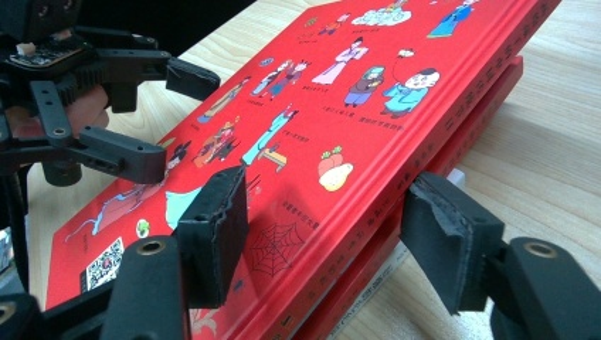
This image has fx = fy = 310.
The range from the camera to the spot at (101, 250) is 0.154 m.
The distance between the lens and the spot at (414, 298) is 0.130 m.
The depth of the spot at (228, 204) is 0.074 m.
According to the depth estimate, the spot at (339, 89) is 0.125 m from the camera.
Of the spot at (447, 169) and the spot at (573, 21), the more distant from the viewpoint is the spot at (573, 21).
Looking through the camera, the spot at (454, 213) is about 0.070 m away.
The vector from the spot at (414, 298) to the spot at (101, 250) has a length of 0.151 m.
